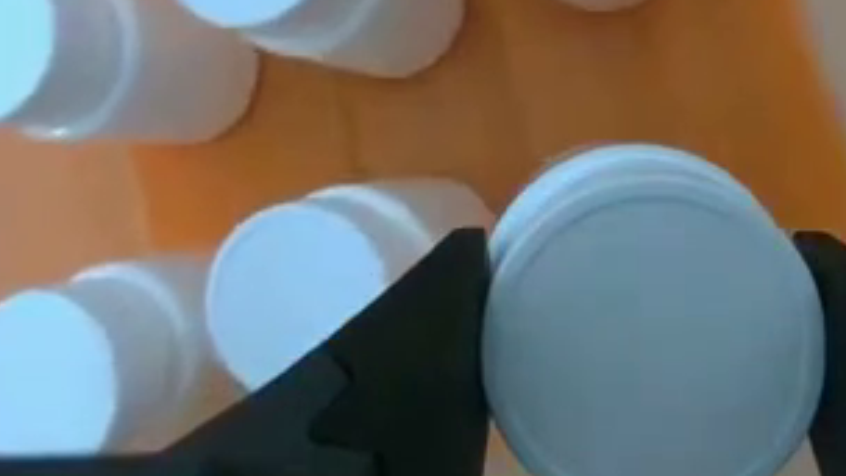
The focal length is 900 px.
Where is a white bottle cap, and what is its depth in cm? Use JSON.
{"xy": [652, 324], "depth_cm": 9.2}
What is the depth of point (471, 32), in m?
0.232
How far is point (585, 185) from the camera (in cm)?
9.4
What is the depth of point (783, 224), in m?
0.213
